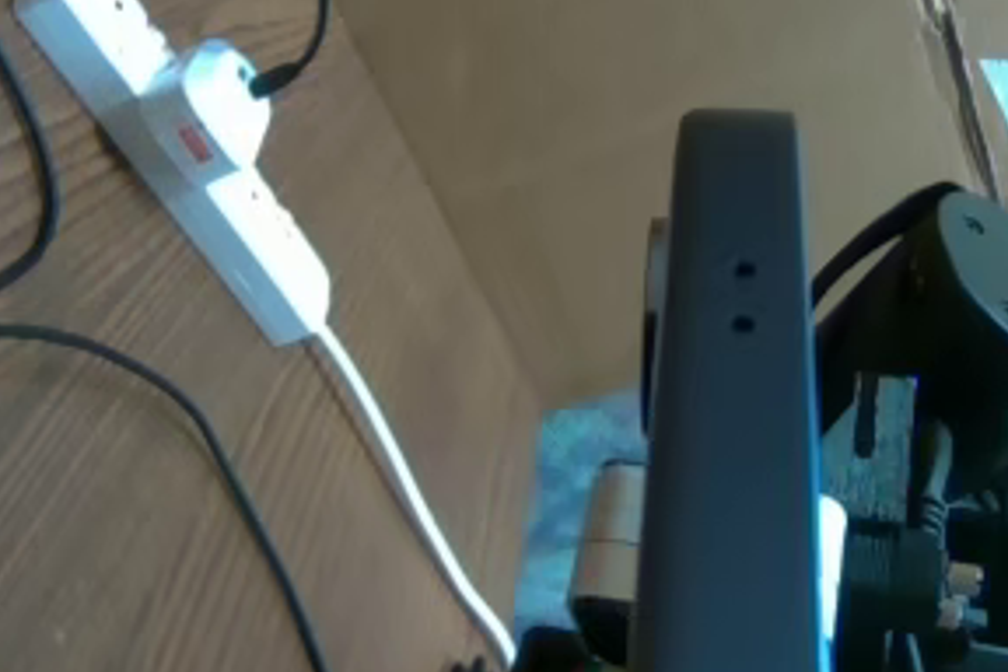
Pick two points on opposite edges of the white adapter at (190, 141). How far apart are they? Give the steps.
Actual size ~ 6.1 cm
Endpoints: (146, 177), (250, 95)
Size in pixels = sqrt((250 - 146)**2 + (177 - 95)**2) = 132 px
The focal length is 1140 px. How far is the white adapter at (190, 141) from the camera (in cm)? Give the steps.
Distance from the camera = focal length * actual size / size in pixels = 1140 * 6.1 / 132 = 52.7 cm
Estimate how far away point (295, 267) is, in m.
0.593
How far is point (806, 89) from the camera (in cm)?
93.2
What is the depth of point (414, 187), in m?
0.926
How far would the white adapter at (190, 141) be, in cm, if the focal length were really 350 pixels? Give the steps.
Distance from the camera = focal length * actual size / size in pixels = 350 * 6.1 / 132 = 16.2 cm
